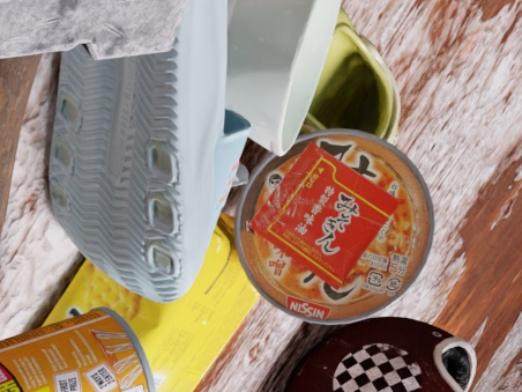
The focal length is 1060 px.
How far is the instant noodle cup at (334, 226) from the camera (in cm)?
71.9
